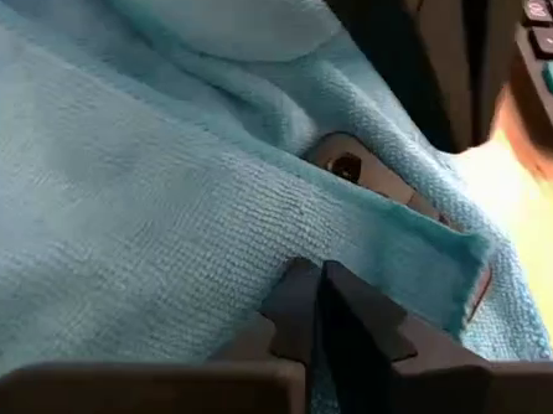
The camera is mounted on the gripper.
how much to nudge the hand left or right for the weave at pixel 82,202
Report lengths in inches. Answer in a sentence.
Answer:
Compared with the fingertips, the weave at pixel 82,202 sits off to the side by 2.8 inches to the left.
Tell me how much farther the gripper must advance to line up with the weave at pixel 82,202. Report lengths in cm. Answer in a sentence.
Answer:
Looking down the gripper's axis, the fingertips are behind the weave at pixel 82,202 by 1.3 centimetres.
